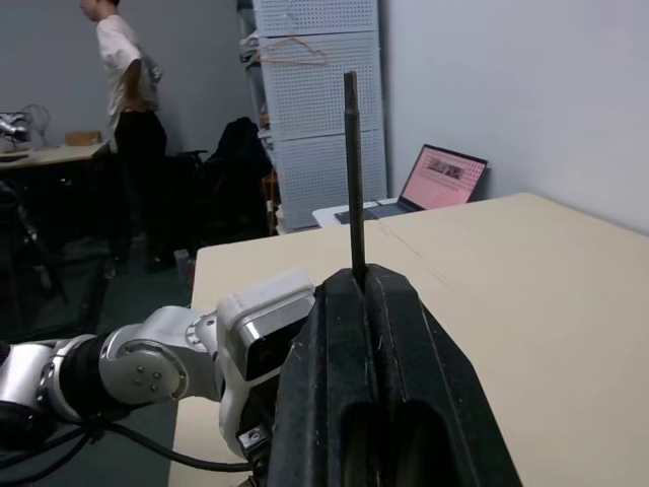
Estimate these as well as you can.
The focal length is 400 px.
Question: Depth to the spot at pixel (357, 272), please. Use a full sentence.
Answer: The picture puts the spot at pixel (357, 272) at a depth of 9.8 centimetres.

Question: If I'm looking through this camera, how far away is the spot at pixel (147, 358)? Use a full sentence.
Answer: Judging by eye, the spot at pixel (147, 358) is 26.8 centimetres from the camera.

Question: what is distance of the spot at pixel (401, 318) to the camera
Use a full sentence.
Answer: The spot at pixel (401, 318) appears at a camera distance of 7.1 centimetres.

Question: How far away does the spot at pixel (294, 281) sit from the point where this was shot? Use a full sentence.
Answer: The spot at pixel (294, 281) is at a depth of 18.8 centimetres.

Question: Tell me the distance from the viewpoint to the spot at pixel (362, 323). Use a full sentence.
Answer: The distance between the lens and the spot at pixel (362, 323) is 7.1 centimetres.

Question: Camera-wise, the spot at pixel (400, 468) or the spot at pixel (452, 273), which is closer? Use a full sentence.
Answer: In the depth comparison of the spot at pixel (400, 468) and the spot at pixel (452, 273), the closer one is the spot at pixel (400, 468).

Question: Checking: how far is the spot at pixel (452, 273) from the spot at pixel (400, 468)? Use a full sentence.
Answer: From the spot at pixel (452, 273) to the spot at pixel (400, 468) it is 57.1 centimetres.

Question: Please estimate how far the spot at pixel (147, 358) lies from the spot at pixel (401, 318). Use a full sentence.
Answer: A straight line from the spot at pixel (147, 358) to the spot at pixel (401, 318) would be 24.4 centimetres long.

